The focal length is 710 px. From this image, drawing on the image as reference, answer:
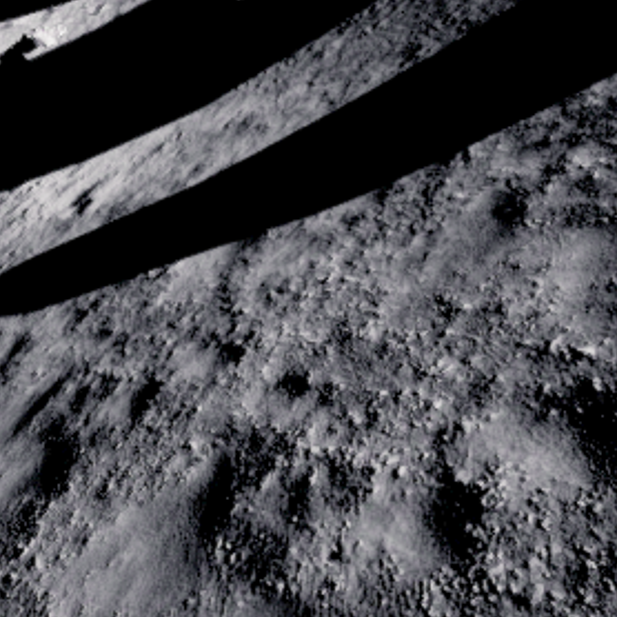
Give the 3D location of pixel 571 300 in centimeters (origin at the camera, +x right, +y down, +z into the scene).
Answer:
(194, -4, 551)

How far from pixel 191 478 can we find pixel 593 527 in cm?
316

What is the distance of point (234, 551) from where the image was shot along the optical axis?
4.77 meters

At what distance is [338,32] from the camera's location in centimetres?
1807

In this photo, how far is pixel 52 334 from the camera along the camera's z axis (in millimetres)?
10330

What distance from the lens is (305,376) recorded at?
250 inches

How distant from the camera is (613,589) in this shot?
3.40 m

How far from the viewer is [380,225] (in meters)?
8.48

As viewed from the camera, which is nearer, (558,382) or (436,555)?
(436,555)

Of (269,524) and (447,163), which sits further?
(447,163)

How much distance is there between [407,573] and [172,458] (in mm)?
2770

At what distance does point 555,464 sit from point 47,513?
4439 mm

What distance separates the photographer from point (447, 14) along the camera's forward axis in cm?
1474

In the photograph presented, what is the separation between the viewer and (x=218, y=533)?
500 cm

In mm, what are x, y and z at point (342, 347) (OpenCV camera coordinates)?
(289, 367, 6482)

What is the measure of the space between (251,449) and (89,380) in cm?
349

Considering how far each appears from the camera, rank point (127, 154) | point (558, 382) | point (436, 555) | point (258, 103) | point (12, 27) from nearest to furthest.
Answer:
point (436, 555)
point (558, 382)
point (258, 103)
point (127, 154)
point (12, 27)

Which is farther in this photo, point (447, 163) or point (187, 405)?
point (447, 163)

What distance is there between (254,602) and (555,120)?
21.6 ft

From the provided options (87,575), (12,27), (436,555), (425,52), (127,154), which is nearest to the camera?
(436,555)

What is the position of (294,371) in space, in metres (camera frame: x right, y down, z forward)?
(-0.15, 0.59, 6.49)

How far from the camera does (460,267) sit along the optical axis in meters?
6.74

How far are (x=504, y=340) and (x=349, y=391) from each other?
1.27m
